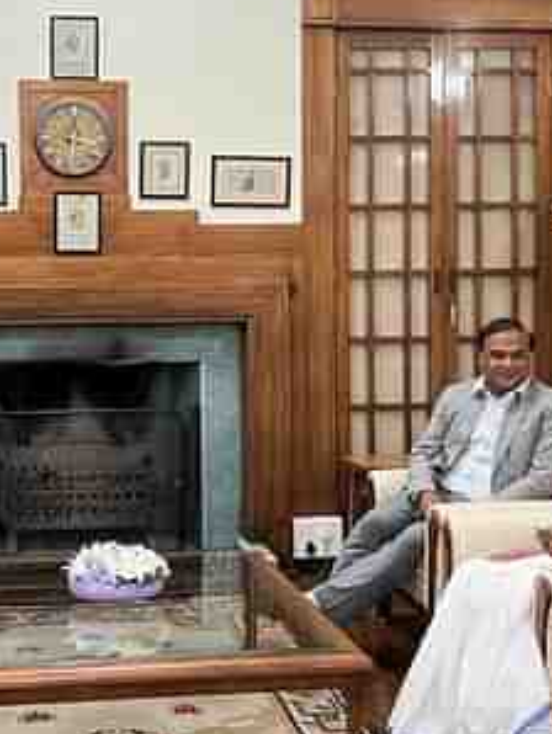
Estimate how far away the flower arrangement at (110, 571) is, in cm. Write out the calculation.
Opposite edges: (65, 573), (170, 567)
Real size ≈ 29.5 cm
Apparent size = √((170 − 65)² + (573 − 567)²) = 105 px
Focal length ≈ 1300 px
Depth = focal length × real size ÷ apparent size = 1300 × 29.5 ÷ 105 = 365.2 cm
